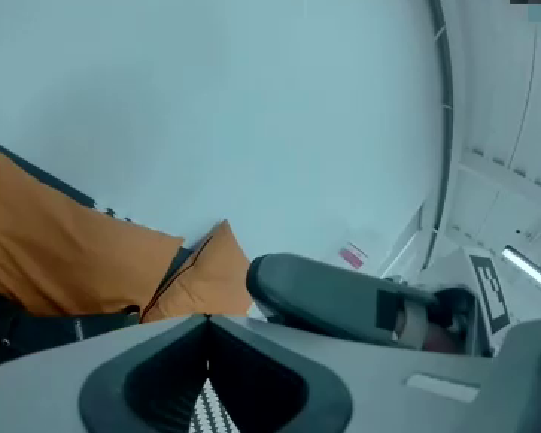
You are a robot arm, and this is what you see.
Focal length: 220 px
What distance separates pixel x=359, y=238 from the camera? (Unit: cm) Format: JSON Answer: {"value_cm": 148.0}
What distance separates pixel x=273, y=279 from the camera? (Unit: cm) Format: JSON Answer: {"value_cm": 11.2}
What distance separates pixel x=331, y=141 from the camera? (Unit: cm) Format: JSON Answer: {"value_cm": 103.9}
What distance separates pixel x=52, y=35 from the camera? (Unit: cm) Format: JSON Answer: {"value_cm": 26.6}
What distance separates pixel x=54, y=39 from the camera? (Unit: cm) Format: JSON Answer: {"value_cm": 27.3}
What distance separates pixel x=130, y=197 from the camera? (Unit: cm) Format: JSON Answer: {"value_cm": 58.1}
